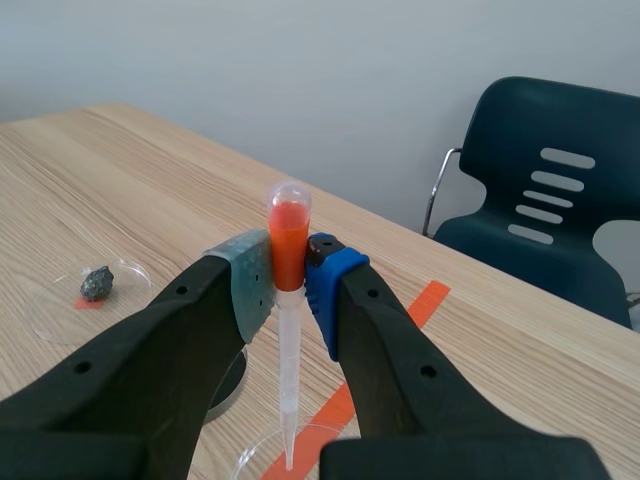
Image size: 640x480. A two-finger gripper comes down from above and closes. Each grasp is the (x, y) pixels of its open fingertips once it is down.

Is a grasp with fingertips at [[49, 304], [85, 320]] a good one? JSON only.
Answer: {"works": false, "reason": "misses"}

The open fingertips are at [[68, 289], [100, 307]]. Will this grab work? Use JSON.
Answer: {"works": false, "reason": "slips"}

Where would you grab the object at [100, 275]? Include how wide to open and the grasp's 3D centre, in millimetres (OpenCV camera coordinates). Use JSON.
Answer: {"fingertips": [[78, 278], [121, 298]], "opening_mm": 51, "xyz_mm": [-195, 43, 333]}

